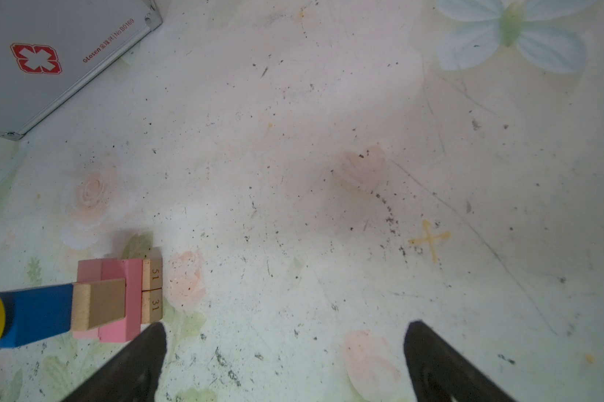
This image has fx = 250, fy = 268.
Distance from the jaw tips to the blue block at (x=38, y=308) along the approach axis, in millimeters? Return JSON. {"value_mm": 49}
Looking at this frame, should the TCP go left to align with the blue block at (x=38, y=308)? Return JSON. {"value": true}
